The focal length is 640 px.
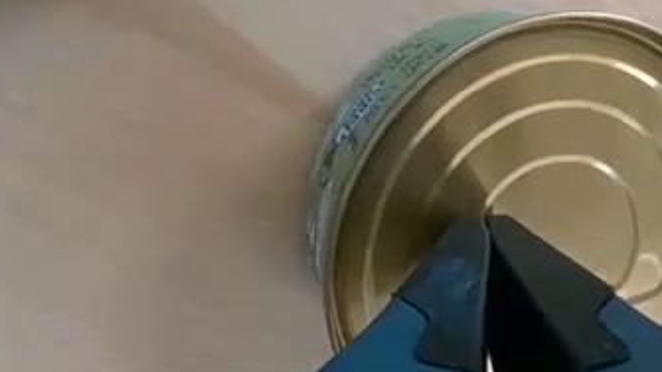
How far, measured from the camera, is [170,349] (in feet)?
0.45

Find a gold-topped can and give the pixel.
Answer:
[556,151]

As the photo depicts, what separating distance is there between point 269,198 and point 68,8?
0.05 metres

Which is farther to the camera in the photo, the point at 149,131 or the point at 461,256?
the point at 149,131

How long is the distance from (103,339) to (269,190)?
42 millimetres

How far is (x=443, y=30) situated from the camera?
120 millimetres

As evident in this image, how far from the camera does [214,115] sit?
0.12 metres

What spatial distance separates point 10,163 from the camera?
0.12 m

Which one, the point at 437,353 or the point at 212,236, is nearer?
the point at 437,353

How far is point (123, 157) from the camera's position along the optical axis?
0.12m

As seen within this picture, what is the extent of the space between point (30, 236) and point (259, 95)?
4.7cm

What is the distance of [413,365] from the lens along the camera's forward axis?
0.201ft

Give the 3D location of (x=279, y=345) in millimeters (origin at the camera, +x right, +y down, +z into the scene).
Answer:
(-10, 33, 141)

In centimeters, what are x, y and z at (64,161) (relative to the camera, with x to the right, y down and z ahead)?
(-4.6, -0.5, 12.2)

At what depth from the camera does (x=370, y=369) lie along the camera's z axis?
0.06 metres

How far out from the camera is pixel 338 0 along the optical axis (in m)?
0.12

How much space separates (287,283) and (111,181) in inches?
1.55

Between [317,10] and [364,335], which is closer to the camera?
[364,335]
